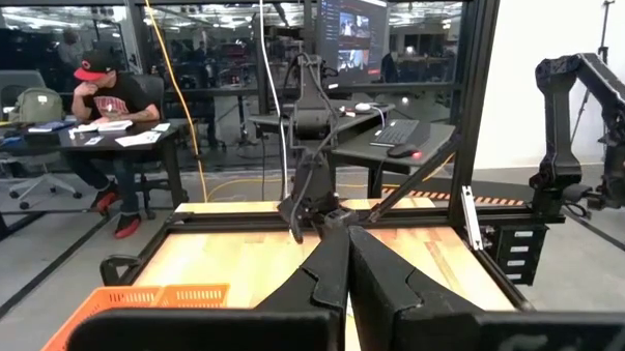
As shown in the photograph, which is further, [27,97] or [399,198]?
[27,97]

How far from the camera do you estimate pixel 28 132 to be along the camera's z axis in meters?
2.052

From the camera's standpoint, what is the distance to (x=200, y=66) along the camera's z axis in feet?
10.931

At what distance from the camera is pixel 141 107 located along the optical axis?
7.676ft

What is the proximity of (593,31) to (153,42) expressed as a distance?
12.624 ft

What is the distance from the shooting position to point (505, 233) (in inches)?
32.40

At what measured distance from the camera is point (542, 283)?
5.900 ft

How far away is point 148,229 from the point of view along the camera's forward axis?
2582 mm

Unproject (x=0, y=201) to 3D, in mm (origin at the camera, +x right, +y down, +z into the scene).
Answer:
(-2822, 235, 3038)

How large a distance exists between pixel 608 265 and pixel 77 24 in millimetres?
4503

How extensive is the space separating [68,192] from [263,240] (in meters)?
3.222

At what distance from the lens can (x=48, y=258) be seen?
7.378 ft

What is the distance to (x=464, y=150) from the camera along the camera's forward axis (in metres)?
0.751

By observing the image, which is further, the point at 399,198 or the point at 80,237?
the point at 80,237

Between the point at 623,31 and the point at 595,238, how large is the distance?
1794 millimetres

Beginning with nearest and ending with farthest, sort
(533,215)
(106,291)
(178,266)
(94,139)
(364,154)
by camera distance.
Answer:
(106,291)
(178,266)
(533,215)
(364,154)
(94,139)

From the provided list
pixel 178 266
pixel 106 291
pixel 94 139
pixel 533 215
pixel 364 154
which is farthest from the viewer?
pixel 94 139

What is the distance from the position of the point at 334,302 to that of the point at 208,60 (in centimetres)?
359.4

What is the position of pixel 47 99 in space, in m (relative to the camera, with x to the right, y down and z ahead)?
(-2.033, -0.580, 2.584)

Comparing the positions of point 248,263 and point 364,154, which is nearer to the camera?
point 248,263

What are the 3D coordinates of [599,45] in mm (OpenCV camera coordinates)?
(2437, -1108, 2810)

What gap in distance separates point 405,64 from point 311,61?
305.5cm

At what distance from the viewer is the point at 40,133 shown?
2.036 m
